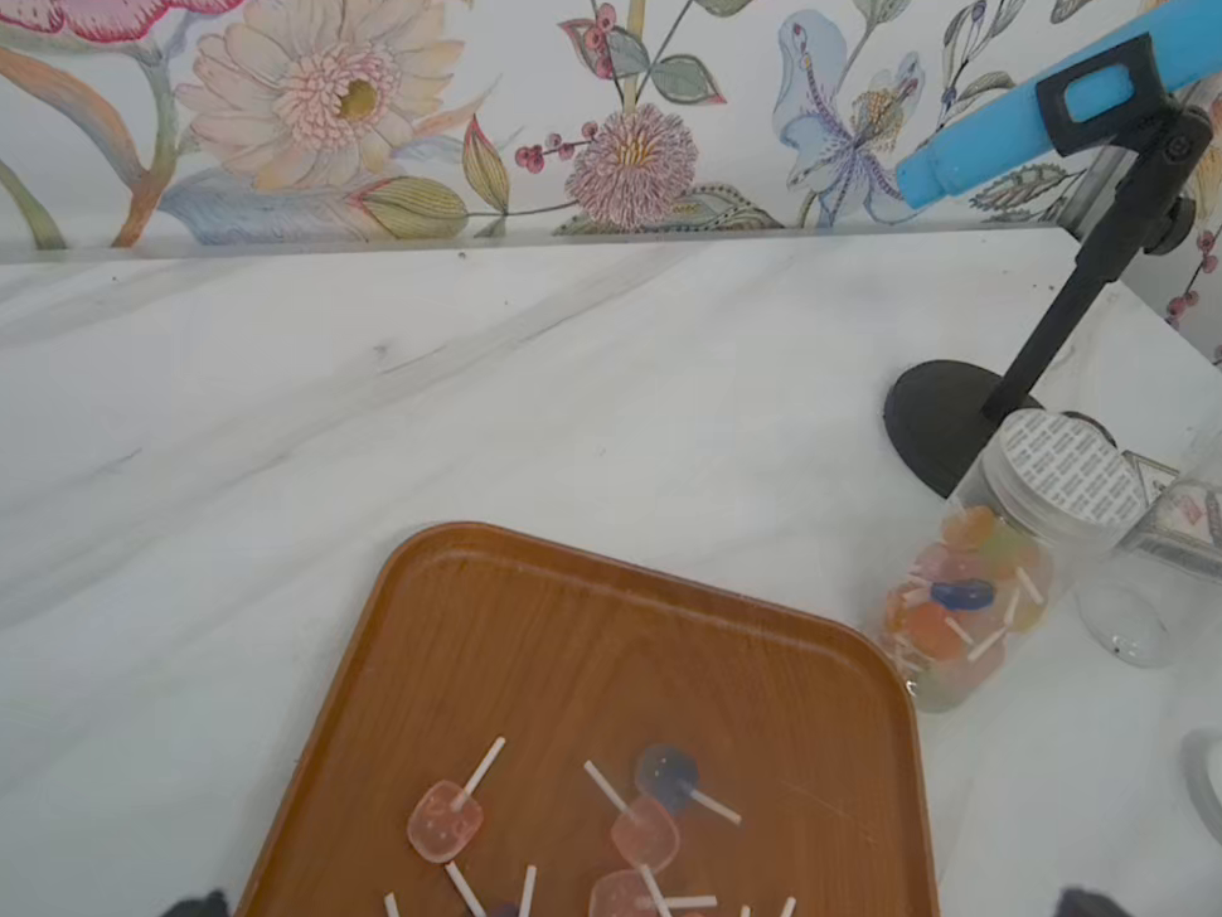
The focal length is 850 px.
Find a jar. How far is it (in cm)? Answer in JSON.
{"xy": [1046, 499], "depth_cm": 28.3}
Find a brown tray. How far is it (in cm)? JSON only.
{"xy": [549, 646], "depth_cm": 33.4}
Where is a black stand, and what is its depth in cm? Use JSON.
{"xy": [945, 404], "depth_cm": 48.3}
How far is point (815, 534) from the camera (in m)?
0.415
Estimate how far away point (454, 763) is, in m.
0.295
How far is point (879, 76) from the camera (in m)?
0.593
